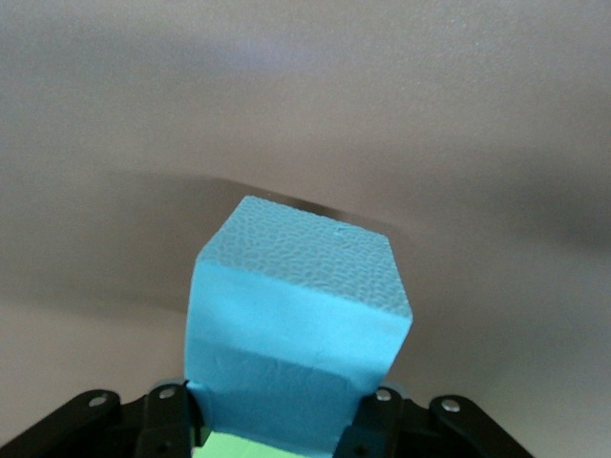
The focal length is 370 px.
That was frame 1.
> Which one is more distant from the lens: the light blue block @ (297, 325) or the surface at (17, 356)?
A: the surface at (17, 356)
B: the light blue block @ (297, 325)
A
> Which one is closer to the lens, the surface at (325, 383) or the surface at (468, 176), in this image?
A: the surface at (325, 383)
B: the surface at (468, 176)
A
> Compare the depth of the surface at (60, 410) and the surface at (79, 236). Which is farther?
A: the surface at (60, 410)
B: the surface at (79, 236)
B
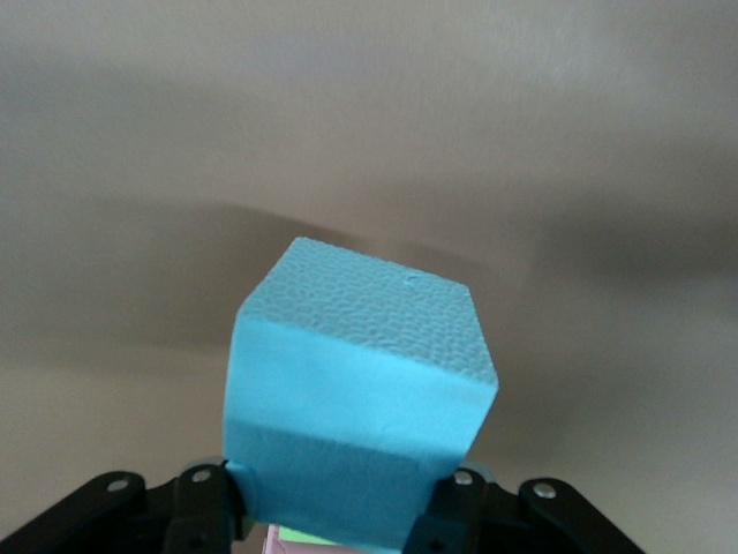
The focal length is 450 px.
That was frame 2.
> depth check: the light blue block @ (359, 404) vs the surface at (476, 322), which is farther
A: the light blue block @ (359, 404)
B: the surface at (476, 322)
B
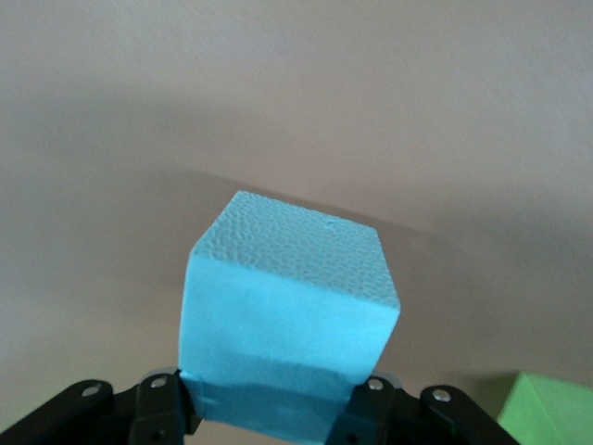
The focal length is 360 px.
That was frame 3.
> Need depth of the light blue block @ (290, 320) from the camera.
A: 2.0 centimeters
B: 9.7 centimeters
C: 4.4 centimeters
B
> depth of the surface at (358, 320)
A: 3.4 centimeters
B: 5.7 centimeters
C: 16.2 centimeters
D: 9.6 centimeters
D
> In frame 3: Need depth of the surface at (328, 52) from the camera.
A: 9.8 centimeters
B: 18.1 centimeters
B
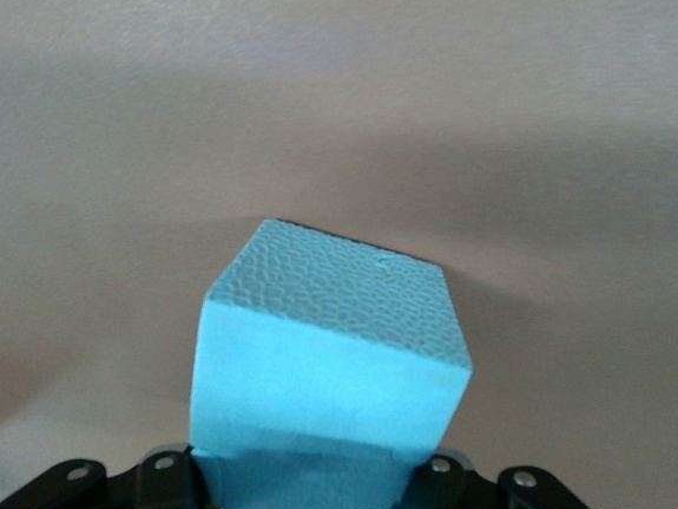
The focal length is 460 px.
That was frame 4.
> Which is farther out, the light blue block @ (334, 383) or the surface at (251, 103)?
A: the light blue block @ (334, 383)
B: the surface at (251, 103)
B
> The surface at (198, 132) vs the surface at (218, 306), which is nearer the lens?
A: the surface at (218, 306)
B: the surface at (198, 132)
A
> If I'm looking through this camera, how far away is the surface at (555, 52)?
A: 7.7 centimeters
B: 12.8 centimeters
B
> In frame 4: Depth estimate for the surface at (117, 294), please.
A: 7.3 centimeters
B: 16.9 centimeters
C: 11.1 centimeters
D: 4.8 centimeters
B
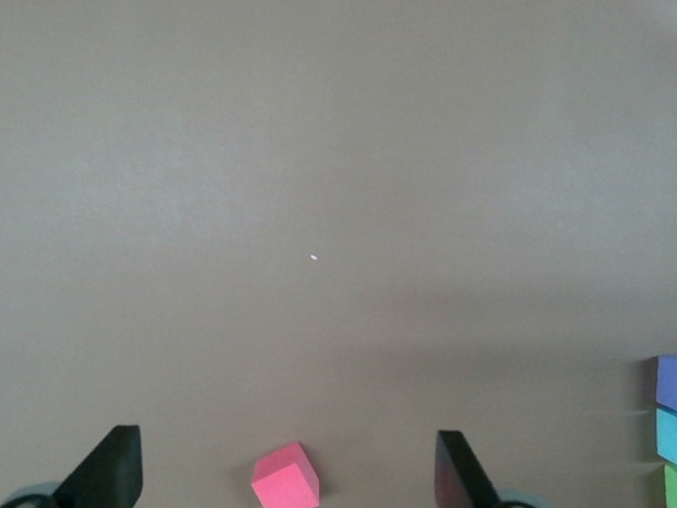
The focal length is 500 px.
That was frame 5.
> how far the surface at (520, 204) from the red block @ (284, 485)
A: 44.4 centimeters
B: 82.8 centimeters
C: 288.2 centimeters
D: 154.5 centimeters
A
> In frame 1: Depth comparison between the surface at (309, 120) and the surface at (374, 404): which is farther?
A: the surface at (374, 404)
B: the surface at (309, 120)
B
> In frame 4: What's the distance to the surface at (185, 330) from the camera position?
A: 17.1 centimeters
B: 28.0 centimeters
A
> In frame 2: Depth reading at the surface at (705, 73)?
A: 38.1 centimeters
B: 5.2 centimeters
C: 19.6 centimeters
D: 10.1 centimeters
C
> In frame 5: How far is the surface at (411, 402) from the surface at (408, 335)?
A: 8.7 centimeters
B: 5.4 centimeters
A
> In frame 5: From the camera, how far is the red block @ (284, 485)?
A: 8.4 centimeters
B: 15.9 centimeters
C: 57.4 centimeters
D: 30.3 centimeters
C
